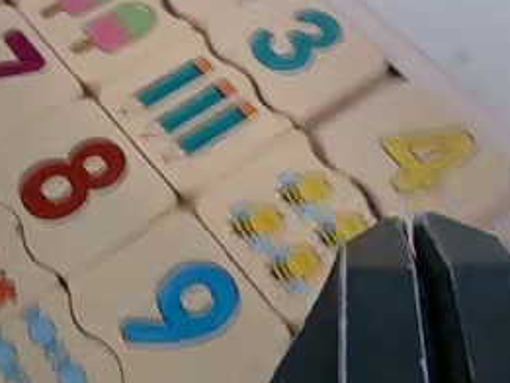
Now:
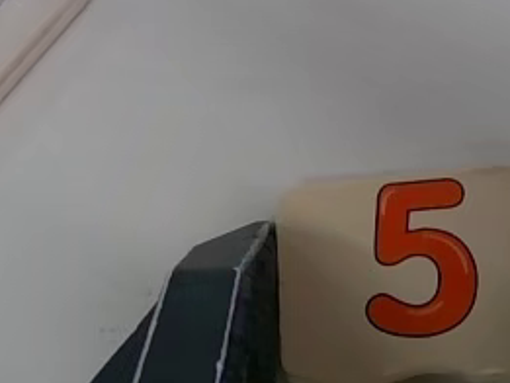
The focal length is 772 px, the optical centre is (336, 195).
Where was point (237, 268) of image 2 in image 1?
on the gripper
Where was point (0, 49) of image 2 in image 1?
out of view
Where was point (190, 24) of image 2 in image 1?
out of view
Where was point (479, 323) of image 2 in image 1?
out of view
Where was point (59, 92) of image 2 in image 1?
out of view
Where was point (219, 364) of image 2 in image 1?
on the gripper
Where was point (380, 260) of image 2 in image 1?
out of view
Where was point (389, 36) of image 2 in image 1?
out of view
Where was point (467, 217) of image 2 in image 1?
out of view
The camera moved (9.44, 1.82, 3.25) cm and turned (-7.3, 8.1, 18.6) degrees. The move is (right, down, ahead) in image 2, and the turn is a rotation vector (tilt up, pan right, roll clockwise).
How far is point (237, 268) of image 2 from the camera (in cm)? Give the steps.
Same point in image 1: it moves with the camera, so can't triangulate
Estimated depth ≈ 8.2 cm
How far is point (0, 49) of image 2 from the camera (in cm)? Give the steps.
Same point in image 1: out of view, so can't triangulate
Estimated depth ≈ 11.5 cm
